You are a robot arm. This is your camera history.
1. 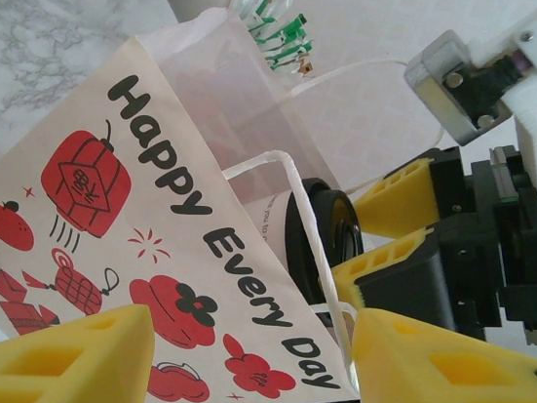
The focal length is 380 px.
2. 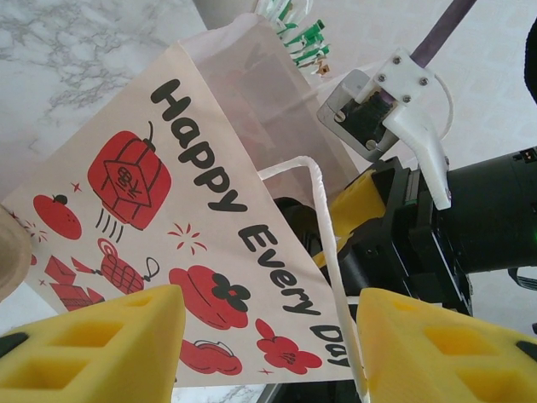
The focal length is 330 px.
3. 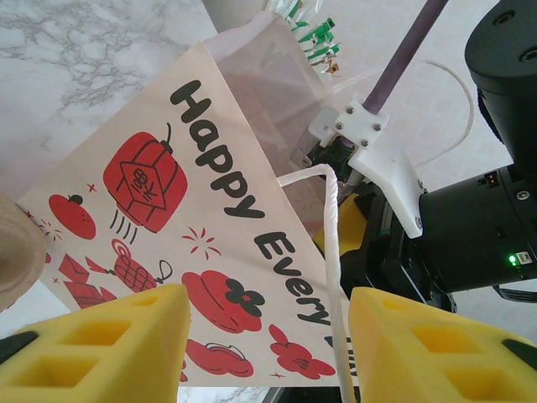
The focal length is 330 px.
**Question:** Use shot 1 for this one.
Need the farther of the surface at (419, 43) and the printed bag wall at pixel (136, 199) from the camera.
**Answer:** surface at (419, 43)

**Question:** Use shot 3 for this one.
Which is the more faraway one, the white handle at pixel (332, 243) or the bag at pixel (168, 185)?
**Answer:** bag

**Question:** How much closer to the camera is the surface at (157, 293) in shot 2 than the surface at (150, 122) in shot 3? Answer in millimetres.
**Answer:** 63

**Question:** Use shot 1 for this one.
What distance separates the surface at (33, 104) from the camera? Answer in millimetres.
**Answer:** 390

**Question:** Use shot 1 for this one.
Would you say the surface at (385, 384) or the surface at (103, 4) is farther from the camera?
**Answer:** surface at (103, 4)

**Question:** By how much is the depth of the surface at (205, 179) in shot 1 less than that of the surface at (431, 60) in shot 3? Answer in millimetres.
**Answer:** 399

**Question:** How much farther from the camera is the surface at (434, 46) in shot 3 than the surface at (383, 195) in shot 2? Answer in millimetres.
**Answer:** 323

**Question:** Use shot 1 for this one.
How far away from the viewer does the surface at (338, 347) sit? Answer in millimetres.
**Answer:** 186

